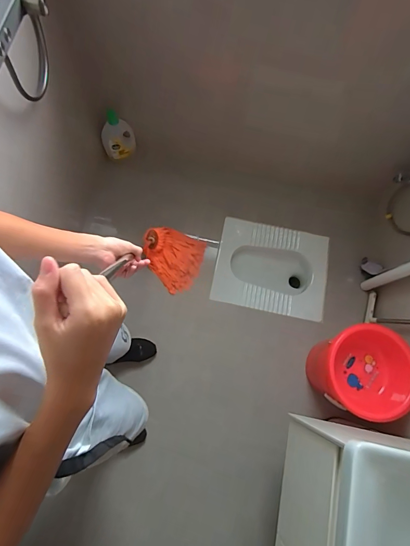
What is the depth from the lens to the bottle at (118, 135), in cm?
160.9
